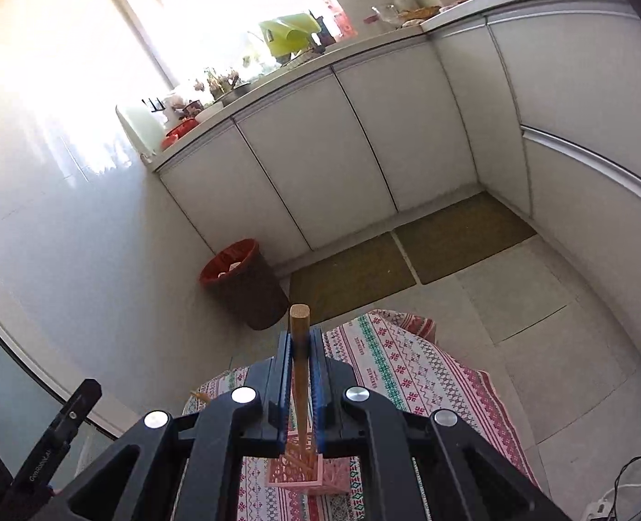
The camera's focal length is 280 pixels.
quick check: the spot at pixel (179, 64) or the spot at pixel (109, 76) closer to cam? spot at pixel (109, 76)
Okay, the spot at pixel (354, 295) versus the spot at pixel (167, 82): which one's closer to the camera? spot at pixel (354, 295)
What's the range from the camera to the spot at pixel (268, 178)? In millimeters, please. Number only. 1049
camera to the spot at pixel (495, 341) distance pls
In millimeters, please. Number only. 620
